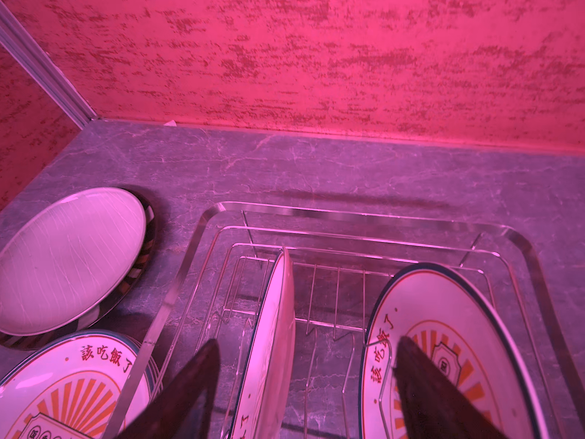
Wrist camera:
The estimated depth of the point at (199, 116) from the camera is 54 cm.
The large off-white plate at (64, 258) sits 37 cm from the camera.
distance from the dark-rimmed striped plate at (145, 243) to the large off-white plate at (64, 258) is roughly 12 cm
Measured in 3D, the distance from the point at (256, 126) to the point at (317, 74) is 17 cm.
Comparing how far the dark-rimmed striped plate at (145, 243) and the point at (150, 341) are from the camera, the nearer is the point at (150, 341).
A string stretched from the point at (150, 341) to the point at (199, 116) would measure 46 cm.
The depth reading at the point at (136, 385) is 19 cm.
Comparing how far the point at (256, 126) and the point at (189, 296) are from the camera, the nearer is the point at (189, 296).
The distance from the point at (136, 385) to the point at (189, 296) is 15 cm.
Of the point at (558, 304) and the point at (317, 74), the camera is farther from the point at (317, 74).
